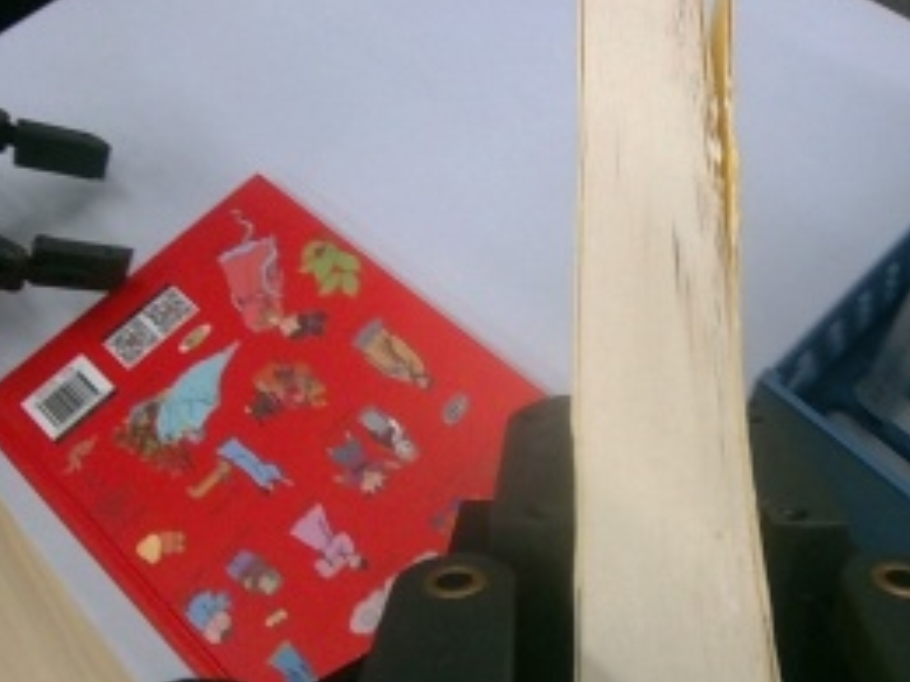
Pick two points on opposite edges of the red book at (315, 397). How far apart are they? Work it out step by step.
Actual size: about 17.3 cm
Edge pixels: (115, 575), (424, 302)
Apparent size = sqrt((424 - 115)^2 + (575 - 302)^2) = 412 px
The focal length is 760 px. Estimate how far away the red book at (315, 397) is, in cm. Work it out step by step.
Distance = focal length * actual size / apparent size = 760 * 17.3 / 412 = 31.9 cm
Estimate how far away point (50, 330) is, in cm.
37.1
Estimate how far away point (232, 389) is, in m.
0.340
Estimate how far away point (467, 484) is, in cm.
31.5
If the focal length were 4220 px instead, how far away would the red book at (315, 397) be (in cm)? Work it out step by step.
Distance = focal length * actual size / apparent size = 4220 * 17.3 / 412 = 177.2 cm
